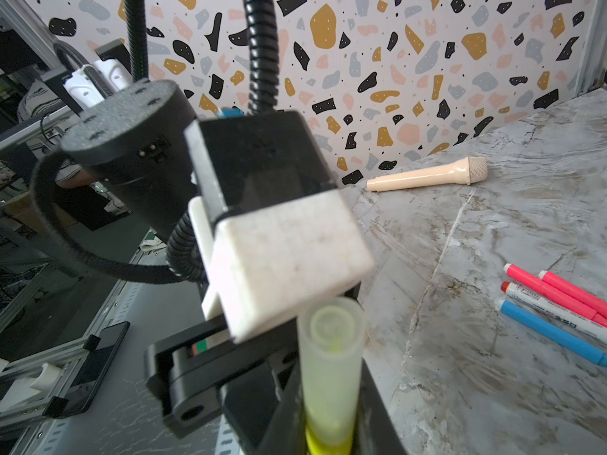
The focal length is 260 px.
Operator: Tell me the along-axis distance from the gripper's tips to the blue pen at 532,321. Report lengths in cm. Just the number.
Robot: 16.2
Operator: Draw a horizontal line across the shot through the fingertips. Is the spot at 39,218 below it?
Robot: no
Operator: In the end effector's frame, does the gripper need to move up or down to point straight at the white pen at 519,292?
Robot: down
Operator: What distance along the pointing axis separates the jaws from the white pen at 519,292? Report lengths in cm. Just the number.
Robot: 19.4
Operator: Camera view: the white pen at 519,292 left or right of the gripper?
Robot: right
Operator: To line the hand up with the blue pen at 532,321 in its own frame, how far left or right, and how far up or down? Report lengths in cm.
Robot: 23.6 to the right, 14.1 down
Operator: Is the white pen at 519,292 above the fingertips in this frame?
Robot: yes
